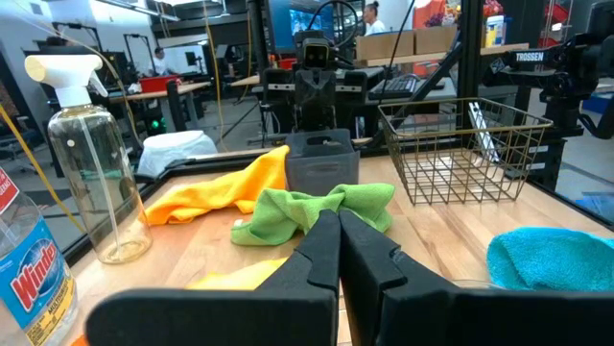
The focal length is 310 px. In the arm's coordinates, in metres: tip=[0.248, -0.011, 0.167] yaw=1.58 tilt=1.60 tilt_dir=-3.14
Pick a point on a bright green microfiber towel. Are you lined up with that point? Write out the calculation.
Bright green microfiber towel: pixel (286, 211)
Where the gripper would land if lowered straight down: below the image
Gap right in the image ≈ -0.055 m
Gap up in the image ≈ 0.281 m
Image right, in the arm's axes = (cos(yaw), sin(yaw)) = (cos(1.58), sin(1.58)) = (-0.009, 1.000)
Image up, in the arm's axes = (-sin(yaw), cos(yaw)) = (-1.000, -0.009)
Move = gap right · image right + gap up · image up = -0.055 · (-0.009, 1.000) + 0.281 · (-1.000, -0.009) = (-0.281, -0.058) m
New position = tip + move = (0.248, -0.011) + (-0.281, -0.058) = (-0.033, -0.069) m
Distance to move = √((-0.281)² + (-0.058)²) = 0.287 m
Lined up (within 0.02 m)? 0.287 ≥ 0.02, so no
